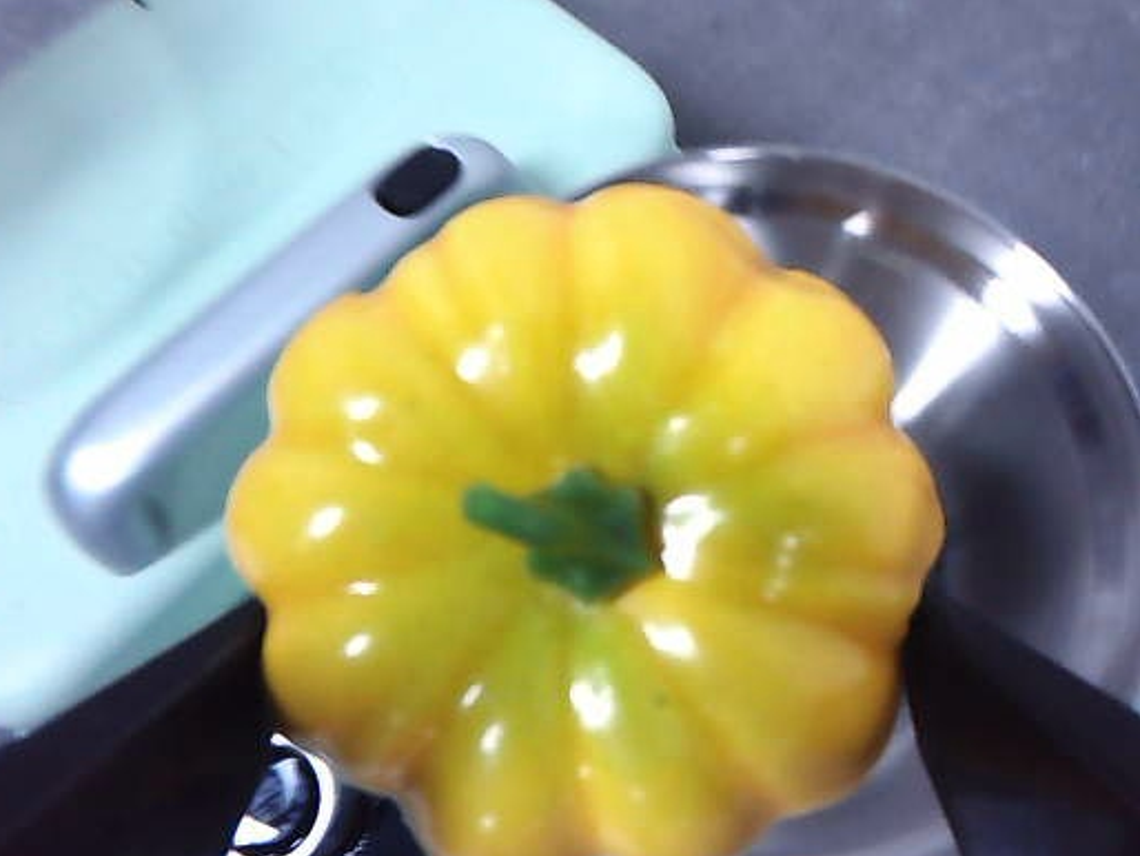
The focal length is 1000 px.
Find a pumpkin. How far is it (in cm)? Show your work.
Location: (584, 528)
Edge pixels: (265, 651), (895, 430)
Apparent span = sqrt((895 - 265)**2 + (651 - 430)**2) = 668 px
Physical span ~ 7.1 cm
Depth = focal length * physical span / apparent span = 1000 * 7.1 / 668 = 10.6 cm
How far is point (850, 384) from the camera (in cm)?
10.8
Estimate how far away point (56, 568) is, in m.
0.25
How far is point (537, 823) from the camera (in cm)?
9.7
